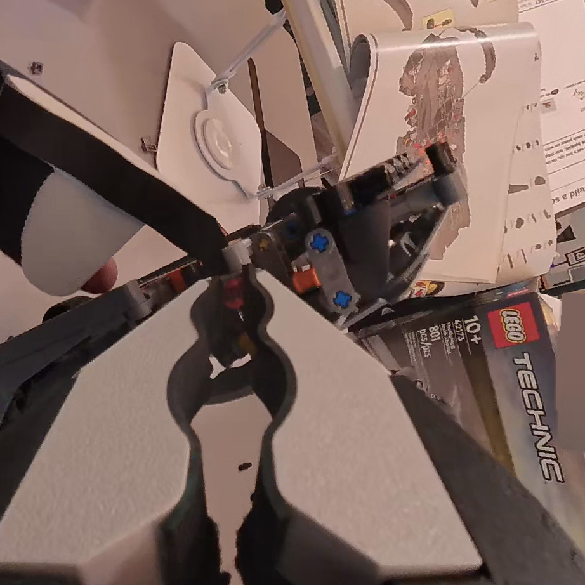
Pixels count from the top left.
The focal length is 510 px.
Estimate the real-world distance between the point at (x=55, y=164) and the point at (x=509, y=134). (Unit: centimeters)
approx 49.1 cm

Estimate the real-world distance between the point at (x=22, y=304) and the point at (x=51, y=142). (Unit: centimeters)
approx 20.9 cm

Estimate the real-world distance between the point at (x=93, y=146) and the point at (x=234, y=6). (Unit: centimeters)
approx 72.4 cm

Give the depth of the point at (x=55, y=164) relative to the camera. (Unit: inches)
I'd say 6.3 in.

